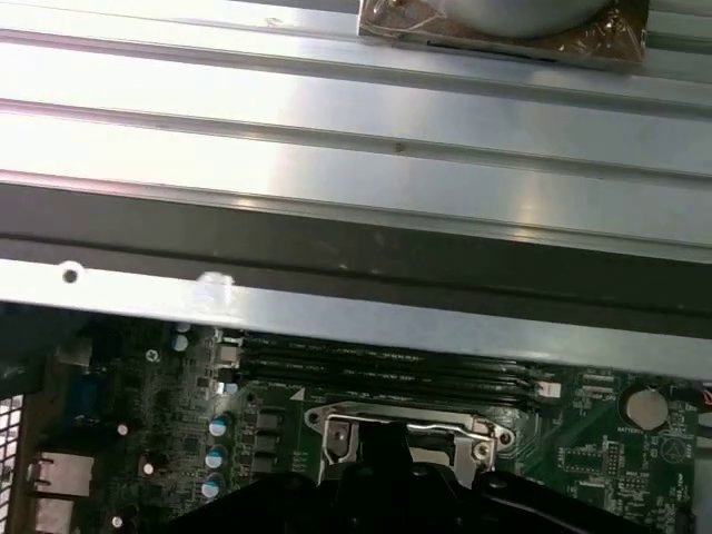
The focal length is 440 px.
Looking through the camera, the thin silvery metal cpu cover at (334, 429) is about 20.9 centimeters away.
The straight-line distance between point (574, 302) and the thin silvery metal cpu cover at (334, 429) is 16.3 centimeters.
From the viewpoint of this photo, point (551, 463) is 21.5 centimeters away.
The distance between the lens and point (52, 50) is 24.3 centimeters.
